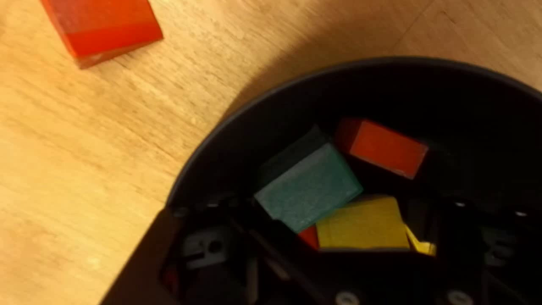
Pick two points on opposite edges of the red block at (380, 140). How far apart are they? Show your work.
Physical size ≈ 1.7 cm
Edge pixels: (372, 163), (386, 127)
Size in the image = √((386 − 372)² + (163 − 127)²) = 39 px
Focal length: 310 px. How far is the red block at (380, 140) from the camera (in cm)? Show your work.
Depth = focal length × physical size / size in the image = 310 × 1.7 / 39 = 13.5 cm
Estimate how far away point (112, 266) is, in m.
0.196
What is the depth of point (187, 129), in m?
0.168
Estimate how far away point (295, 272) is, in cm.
7.7
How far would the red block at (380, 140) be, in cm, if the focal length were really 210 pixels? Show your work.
Depth = focal length × physical size / size in the image = 210 × 1.7 / 39 = 9.2 cm
